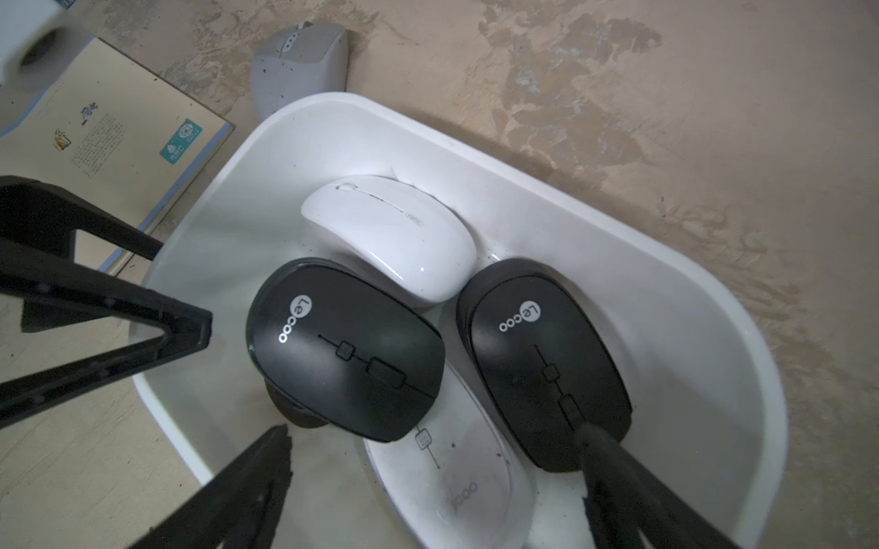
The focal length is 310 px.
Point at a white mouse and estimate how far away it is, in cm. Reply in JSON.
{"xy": [389, 222], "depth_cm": 16.6}
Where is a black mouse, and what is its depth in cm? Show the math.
Position in the image: (346, 353)
Edge pixels: (252, 303), (426, 412)
Size in the image = √((426 − 252)² + (412 − 303)²) = 205 px
True size ≈ 9.1 cm
Distance = focal length × true size / size in the image = 310 × 9.1 / 205 = 13.8 cm
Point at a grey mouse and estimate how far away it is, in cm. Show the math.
Position in the image: (300, 61)
Edge pixels: (251, 83), (347, 47)
Size in the image = √((347 − 251)² + (83 − 47)²) = 103 px
True size ≈ 7.8 cm
Distance = focal length × true size / size in the image = 310 × 7.8 / 103 = 23.5 cm
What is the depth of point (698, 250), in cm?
17.1
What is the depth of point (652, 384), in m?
0.15
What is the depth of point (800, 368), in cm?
14.8
